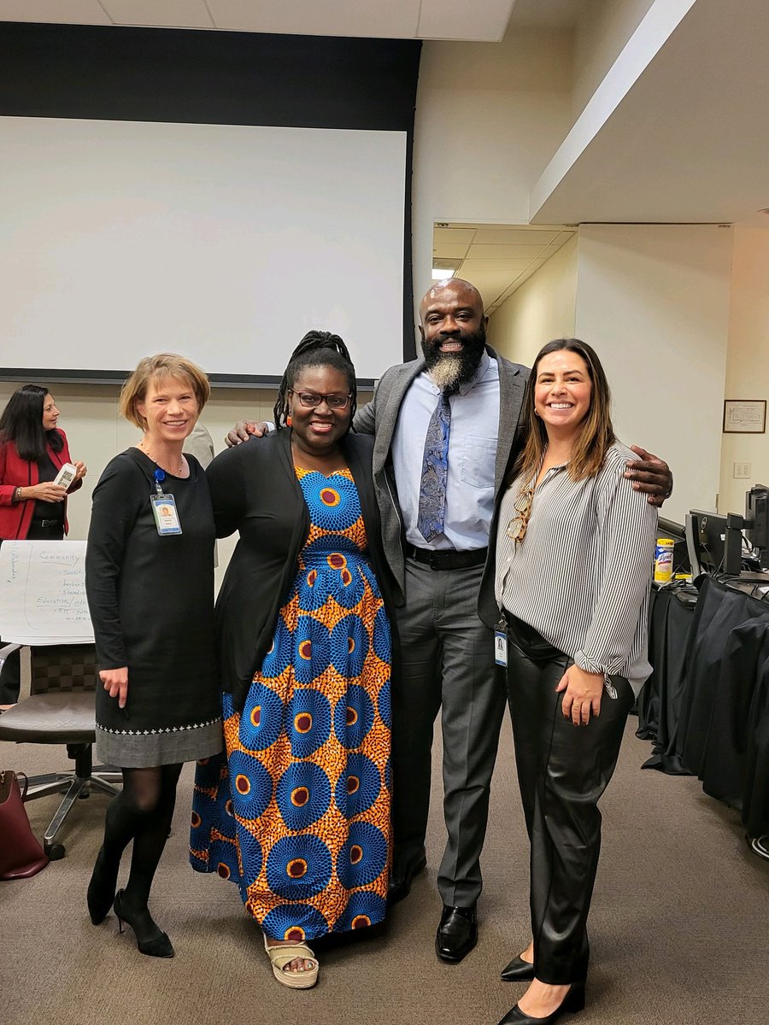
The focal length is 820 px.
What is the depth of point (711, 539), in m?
3.691
